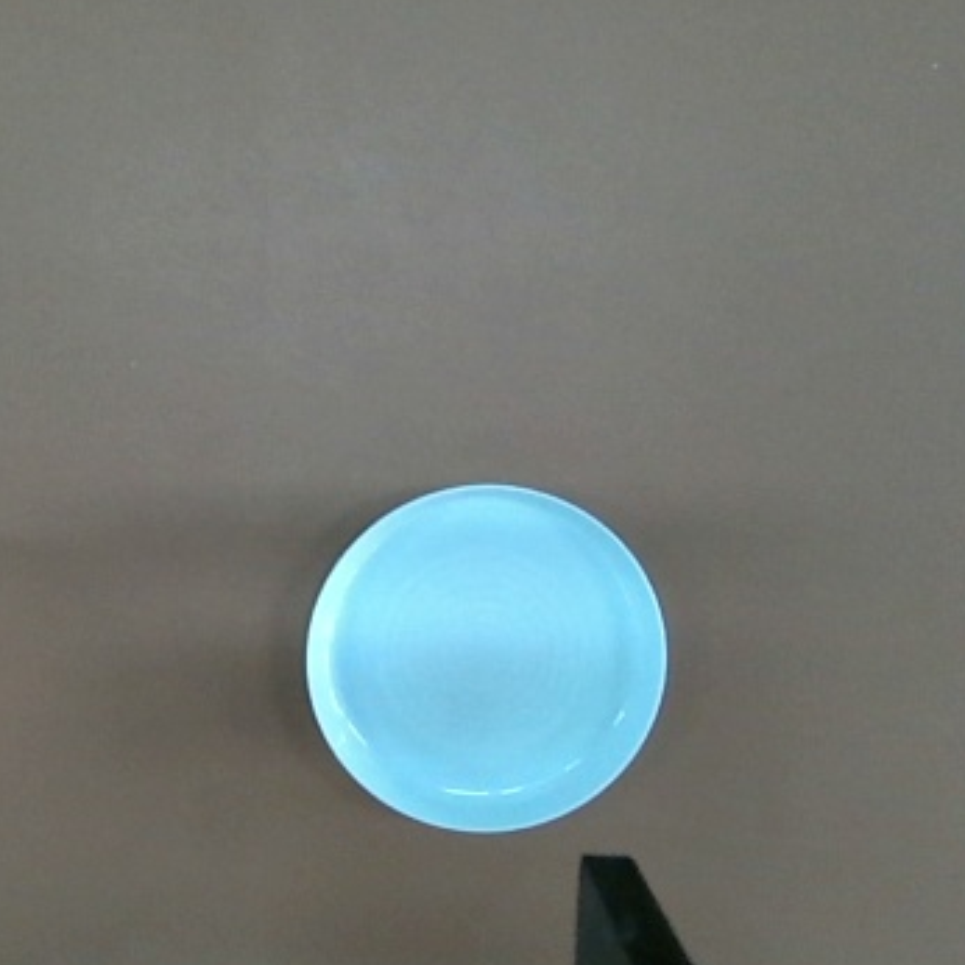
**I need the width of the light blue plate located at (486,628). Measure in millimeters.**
184 mm or so.

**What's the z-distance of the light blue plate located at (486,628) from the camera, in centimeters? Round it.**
It's roughly 57 cm from the lens.

